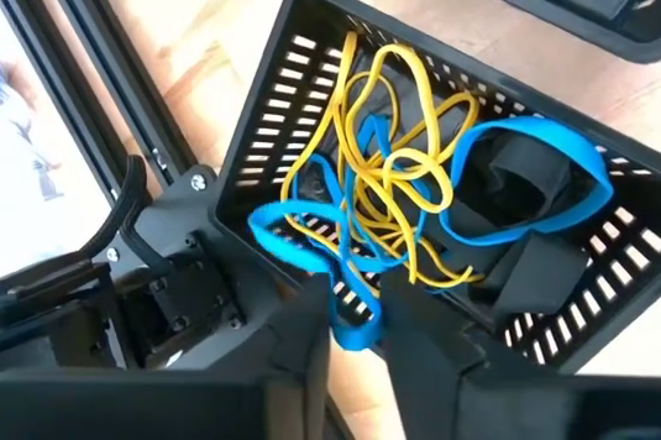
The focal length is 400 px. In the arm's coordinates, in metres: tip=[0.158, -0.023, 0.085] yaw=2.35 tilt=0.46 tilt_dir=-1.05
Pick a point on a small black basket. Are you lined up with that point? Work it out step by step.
Small black basket: pixel (643, 237)
Where the gripper would land: (409, 233)
Offset right in the image ≈ 0.078 m
Offset up in the image ≈ 0.008 m
Image right, in the arm's axes = (cos(yaw), sin(yaw)) = (cos(2.35), sin(2.35)) = (-0.703, 0.711)
Image up, in the arm's axes = (-sin(yaw), cos(yaw)) = (-0.711, -0.703)
Move = offset right * image right + offset up * image up = 0.078 * (-0.703, 0.711) + 0.008 * (-0.711, -0.703) = (-0.061, 0.050) m
Goal = tip + move = (0.158, -0.023) + (-0.061, 0.050) = (0.097, 0.027) m
Length of the move = sqrt((-0.061)^2 + 0.050^2) = 0.079 m
Lined up (within 0.02 m)? 0.079 >= 0.02, so no
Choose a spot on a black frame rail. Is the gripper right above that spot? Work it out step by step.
Black frame rail: pixel (36, 31)
Where the gripper would land: (409, 233)
Offset right in the image ≈ -0.269 m
Offset up in the image ≈ 0.110 m
Image right, in the arm's axes = (cos(yaw), sin(yaw)) = (cos(2.35), sin(2.35)) = (-0.703, 0.711)
Image up, in the arm's axes = (-sin(yaw), cos(yaw)) = (-0.711, -0.703)
Move = offset right * image right + offset up * image up = -0.269 * (-0.703, 0.711) + 0.110 * (-0.711, -0.703) = (0.111, -0.269) m
Goal = tip + move = (0.158, -0.023) + (0.111, -0.269) = (0.269, -0.292) m
Length of the move = sqrt(0.111^2 + (-0.269)^2) = 0.291 m
Lined up (within 0.02 m)? 0.291 >= 0.02, so no
